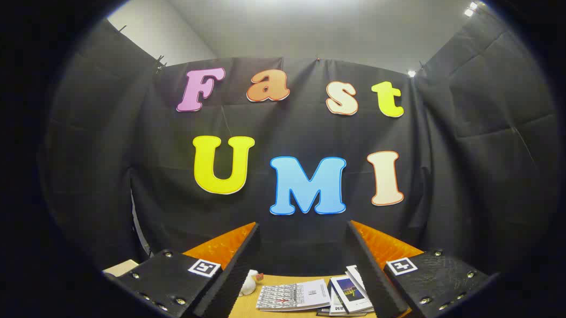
The estimated depth of pixel (184, 57) from the camera is 174.8 cm.
Measured from the camera, pixel (329, 79) is 92.7 cm away.
The distance between the lens and pixel (310, 219) is 74.0 cm.
Pixel (439, 113) and pixel (313, 44) differ in depth, and the closer of them is pixel (439, 113).
